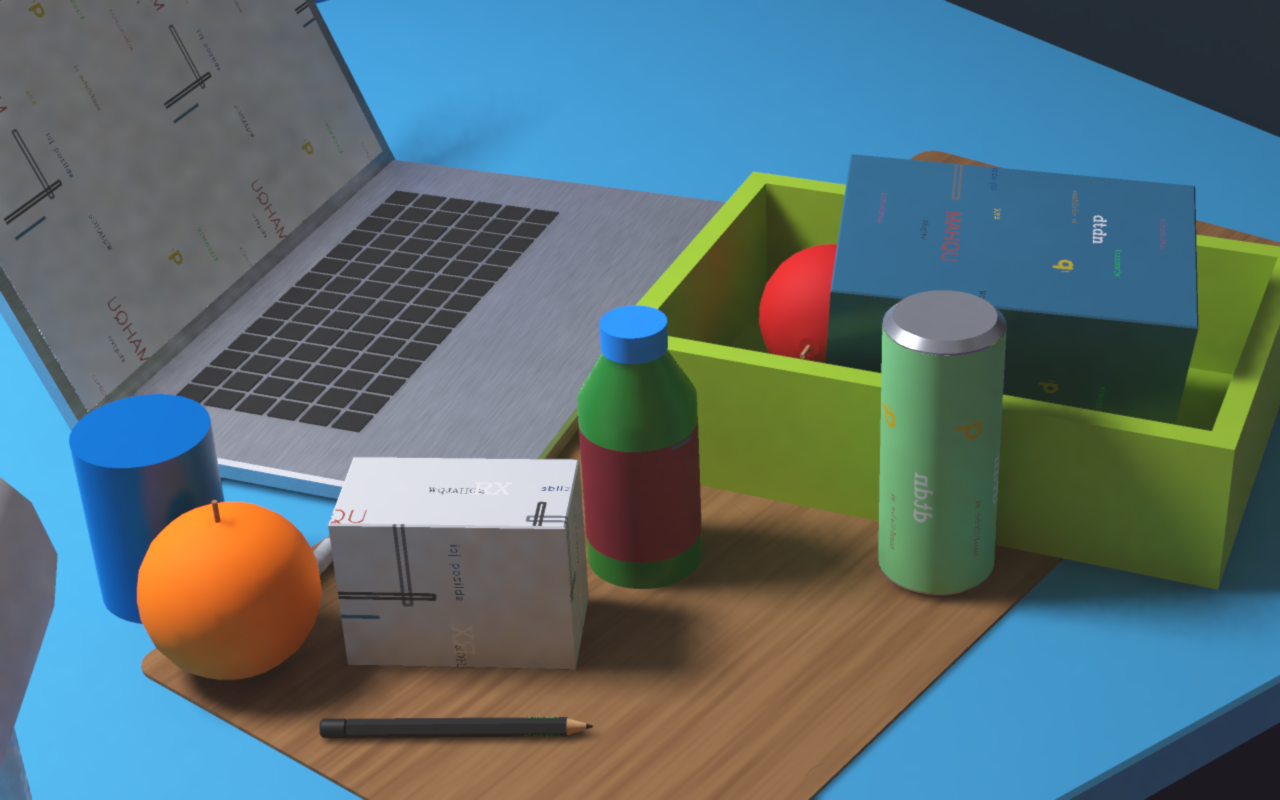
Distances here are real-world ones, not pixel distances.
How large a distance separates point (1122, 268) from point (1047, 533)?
0.420 ft

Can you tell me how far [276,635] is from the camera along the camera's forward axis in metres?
0.908

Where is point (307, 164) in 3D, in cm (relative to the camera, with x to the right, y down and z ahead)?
(-20.3, -14.4, 129.8)

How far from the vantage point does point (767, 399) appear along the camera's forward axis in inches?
39.88

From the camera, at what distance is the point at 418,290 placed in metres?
1.217

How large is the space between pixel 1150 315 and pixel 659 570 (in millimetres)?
252

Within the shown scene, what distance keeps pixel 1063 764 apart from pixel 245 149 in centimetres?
63.0

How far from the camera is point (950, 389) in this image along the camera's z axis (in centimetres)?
90.7

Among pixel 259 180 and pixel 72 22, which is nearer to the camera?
pixel 72 22

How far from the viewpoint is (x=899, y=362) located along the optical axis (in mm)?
912

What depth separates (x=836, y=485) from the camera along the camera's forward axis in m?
1.022

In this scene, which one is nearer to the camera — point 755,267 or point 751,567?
point 751,567

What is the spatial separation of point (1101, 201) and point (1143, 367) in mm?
89

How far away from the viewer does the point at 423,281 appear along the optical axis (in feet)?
4.024

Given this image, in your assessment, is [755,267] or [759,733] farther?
[755,267]

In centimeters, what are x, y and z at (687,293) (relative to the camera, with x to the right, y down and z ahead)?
(2.4, -5.5, 109.2)

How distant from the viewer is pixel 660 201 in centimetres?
130.6
